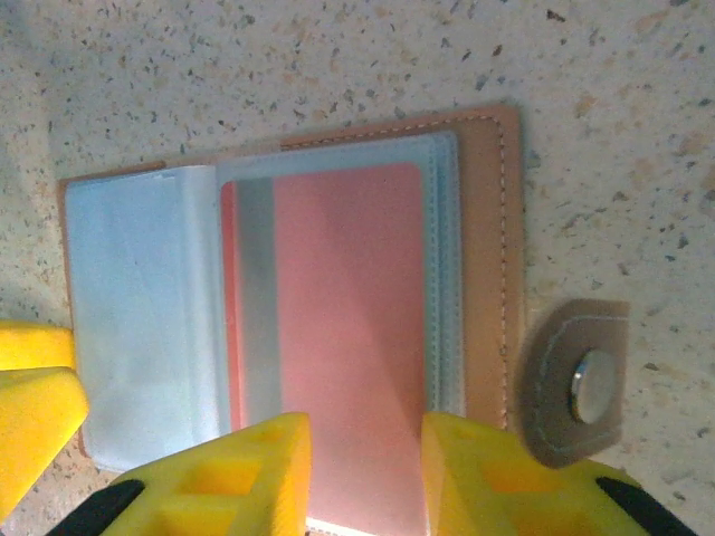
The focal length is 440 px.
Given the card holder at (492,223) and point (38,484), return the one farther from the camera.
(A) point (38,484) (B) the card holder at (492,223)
(A)
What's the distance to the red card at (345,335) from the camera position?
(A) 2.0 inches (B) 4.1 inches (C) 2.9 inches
(B)
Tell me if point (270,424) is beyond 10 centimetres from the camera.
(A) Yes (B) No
(B)
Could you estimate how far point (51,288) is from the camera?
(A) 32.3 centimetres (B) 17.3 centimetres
(B)
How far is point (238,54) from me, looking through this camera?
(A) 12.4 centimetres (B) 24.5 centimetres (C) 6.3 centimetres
(A)
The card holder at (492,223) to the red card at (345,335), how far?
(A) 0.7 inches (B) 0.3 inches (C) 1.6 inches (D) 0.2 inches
(C)
